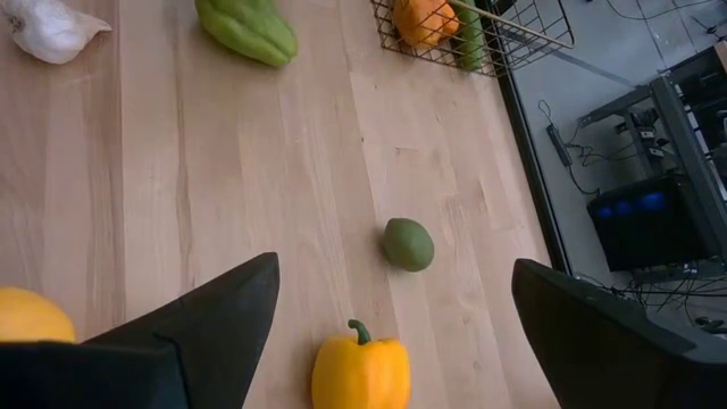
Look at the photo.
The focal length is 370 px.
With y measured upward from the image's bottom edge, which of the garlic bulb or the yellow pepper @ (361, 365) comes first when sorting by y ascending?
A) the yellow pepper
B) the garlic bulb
A
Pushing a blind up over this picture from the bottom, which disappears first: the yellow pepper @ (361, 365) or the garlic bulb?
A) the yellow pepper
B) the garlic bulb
A
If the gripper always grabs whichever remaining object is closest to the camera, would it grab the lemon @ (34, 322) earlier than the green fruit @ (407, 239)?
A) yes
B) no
A
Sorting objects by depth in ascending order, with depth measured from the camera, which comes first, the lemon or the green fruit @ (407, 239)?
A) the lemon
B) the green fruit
A
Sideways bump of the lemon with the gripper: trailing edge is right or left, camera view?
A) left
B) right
B
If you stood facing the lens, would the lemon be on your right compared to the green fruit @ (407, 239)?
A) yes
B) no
A
